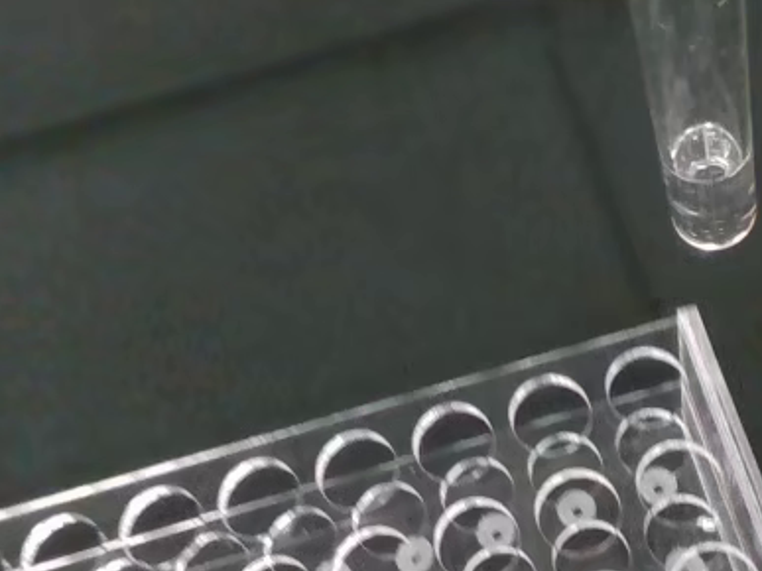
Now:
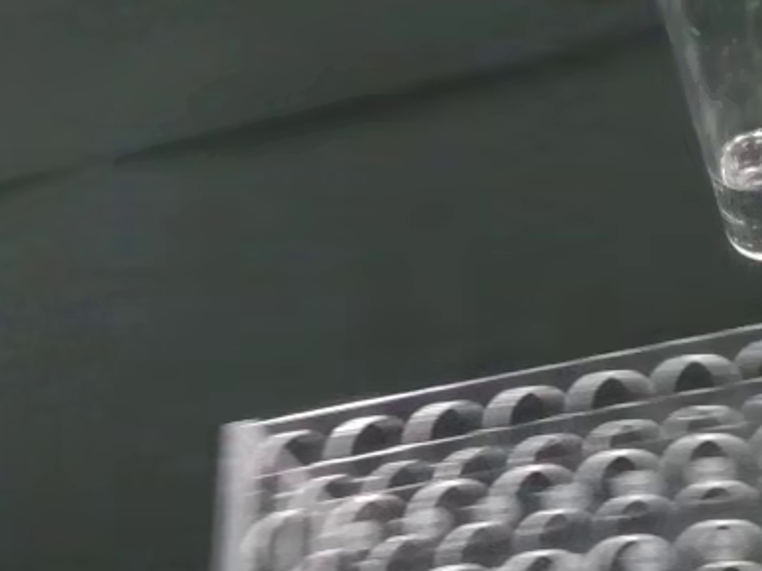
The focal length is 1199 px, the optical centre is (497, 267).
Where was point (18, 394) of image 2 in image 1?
out of view
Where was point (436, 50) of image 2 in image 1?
[47, 102]
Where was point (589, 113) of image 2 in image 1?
[217, 168]
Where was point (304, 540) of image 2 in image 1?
out of view
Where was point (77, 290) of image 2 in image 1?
out of view
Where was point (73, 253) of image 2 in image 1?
out of view
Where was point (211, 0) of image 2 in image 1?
out of view
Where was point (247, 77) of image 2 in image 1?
out of view
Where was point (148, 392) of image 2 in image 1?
out of view
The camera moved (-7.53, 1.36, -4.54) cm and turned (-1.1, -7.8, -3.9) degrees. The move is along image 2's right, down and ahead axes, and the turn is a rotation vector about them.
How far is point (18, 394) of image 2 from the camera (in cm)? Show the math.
Same point in image 1: out of view, so can't triangulate
Estimated depth: about 47.8 cm
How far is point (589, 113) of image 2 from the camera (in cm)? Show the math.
Same point in image 1: (217, 168)
Lens distortion: small
With the camera's turn undone = (217, 168) rotated by (1.1, 7.8, 3.9) degrees = (392, 134)
Parallax in x = 392 - 589 = -197 px
Pixels from centre = 392 - 497 = -105 px
Depth = (focal length * move right - pixels from centre * move ahead) / parallax = (1199 * (-7.53) - (-105) * (-4.54)) / (-197) = (-9028.47 - 476.7) / (-197) = -9505.17 / (-197) = 48.2 cm
